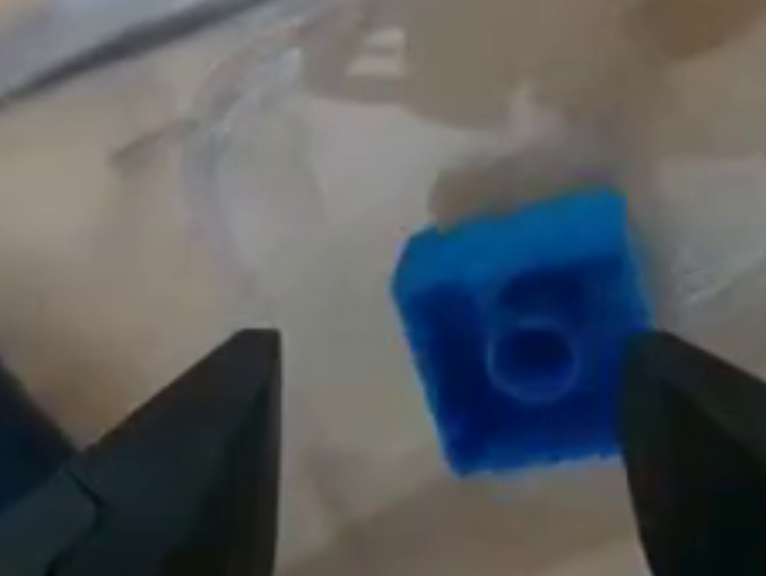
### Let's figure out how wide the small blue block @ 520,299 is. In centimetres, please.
Roughly 3.2 centimetres.

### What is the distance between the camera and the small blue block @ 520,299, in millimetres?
Roughly 147 millimetres.

